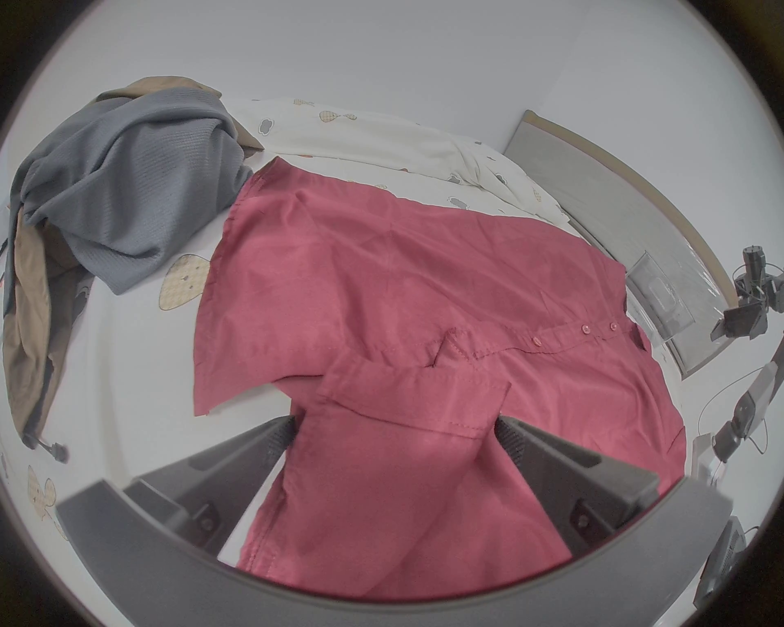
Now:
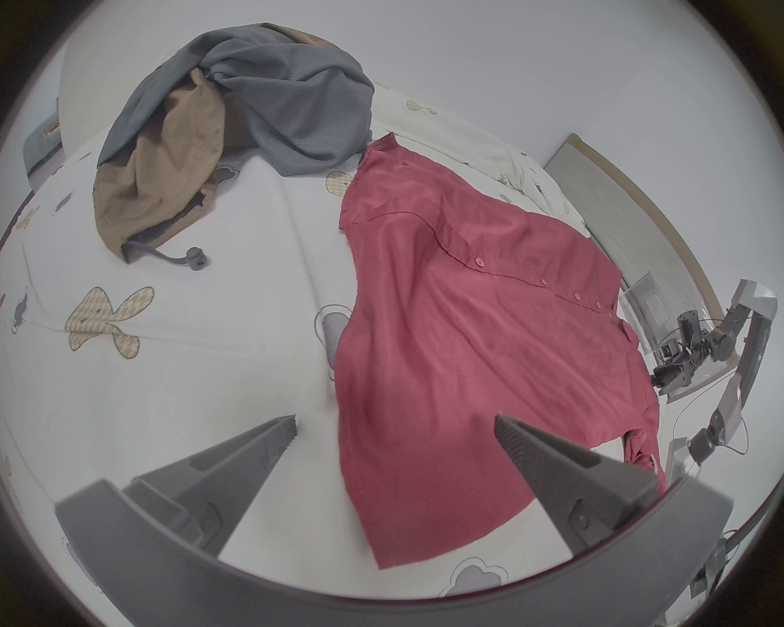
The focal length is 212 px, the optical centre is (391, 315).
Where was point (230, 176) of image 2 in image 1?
[83, 304]
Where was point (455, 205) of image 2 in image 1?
[355, 255]
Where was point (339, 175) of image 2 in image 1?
[184, 263]
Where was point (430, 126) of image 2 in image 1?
[351, 135]
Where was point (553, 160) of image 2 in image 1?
[512, 141]
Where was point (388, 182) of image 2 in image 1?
[239, 255]
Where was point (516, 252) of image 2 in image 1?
[469, 308]
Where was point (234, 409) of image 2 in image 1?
out of view
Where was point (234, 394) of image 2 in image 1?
out of view
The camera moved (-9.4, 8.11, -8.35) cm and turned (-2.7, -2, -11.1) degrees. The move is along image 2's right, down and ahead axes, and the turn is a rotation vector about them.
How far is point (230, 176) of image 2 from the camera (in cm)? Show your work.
Match in image 1: (83, 304)
Lens distortion: too large to triangulate
Depth ≈ 15.8 cm
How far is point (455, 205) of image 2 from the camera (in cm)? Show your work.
Match in image 1: (355, 255)
Lens distortion: too large to triangulate
Depth ≈ 24.6 cm
